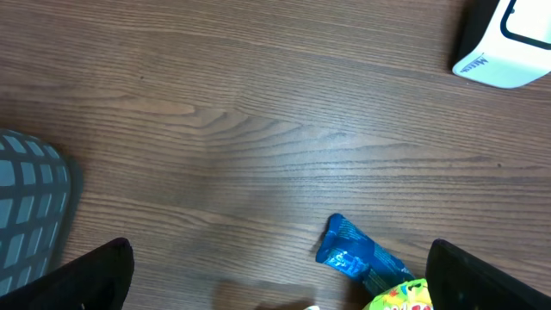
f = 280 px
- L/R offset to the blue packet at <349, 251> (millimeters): right: 82
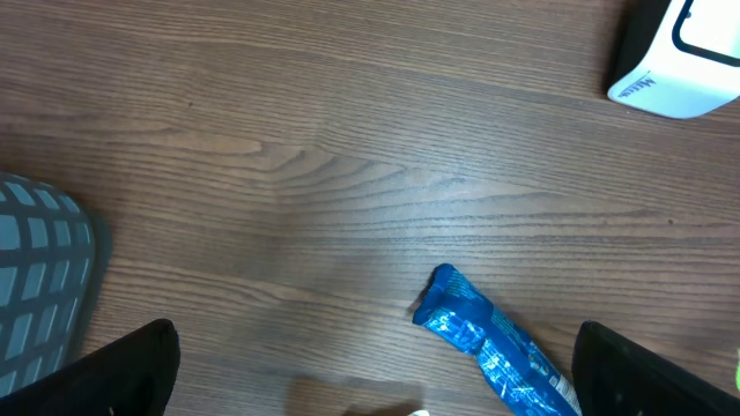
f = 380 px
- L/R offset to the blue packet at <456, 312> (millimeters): right: 70
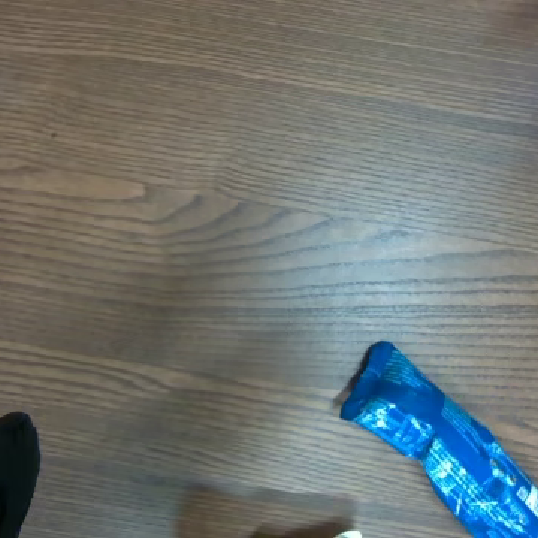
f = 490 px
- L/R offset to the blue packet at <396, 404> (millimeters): right: 69
